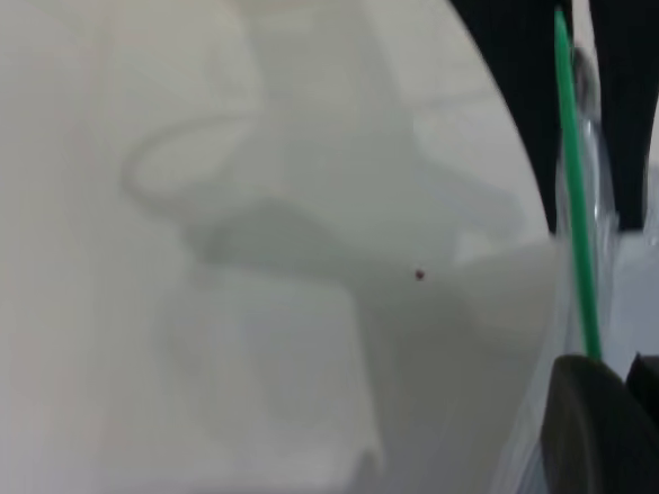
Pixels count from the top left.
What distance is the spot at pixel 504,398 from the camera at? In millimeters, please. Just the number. 293
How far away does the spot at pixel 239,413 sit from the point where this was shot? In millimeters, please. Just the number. 282
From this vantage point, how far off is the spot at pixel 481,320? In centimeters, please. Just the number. 30.4
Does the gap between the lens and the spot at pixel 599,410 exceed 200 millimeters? no
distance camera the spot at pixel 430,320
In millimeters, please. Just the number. 302
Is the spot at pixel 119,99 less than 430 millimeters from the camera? yes
